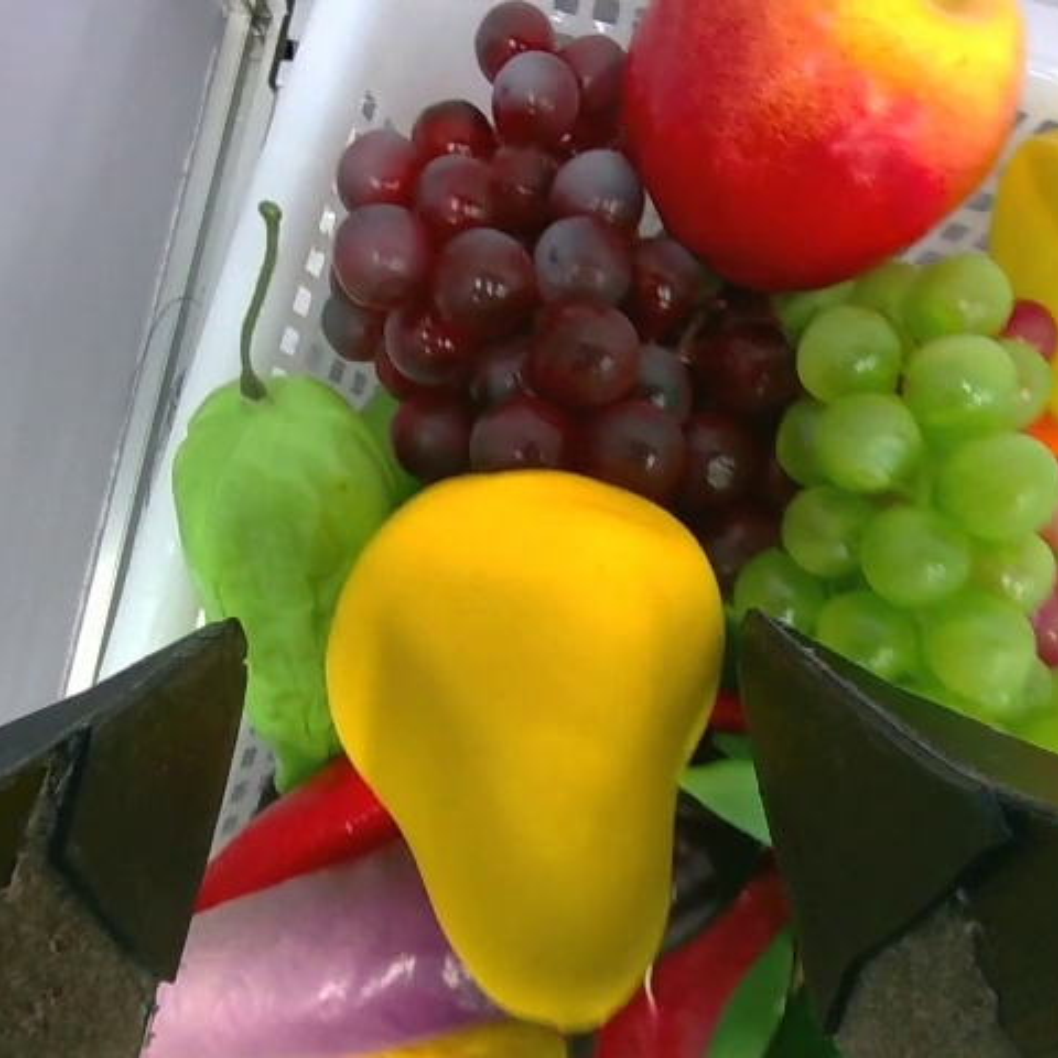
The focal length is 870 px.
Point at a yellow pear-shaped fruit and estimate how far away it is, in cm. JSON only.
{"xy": [532, 706], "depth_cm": 12.3}
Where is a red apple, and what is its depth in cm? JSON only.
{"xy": [818, 109], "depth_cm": 14.8}
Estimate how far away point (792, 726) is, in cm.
12.2
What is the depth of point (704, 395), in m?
0.185
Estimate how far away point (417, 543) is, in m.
0.136
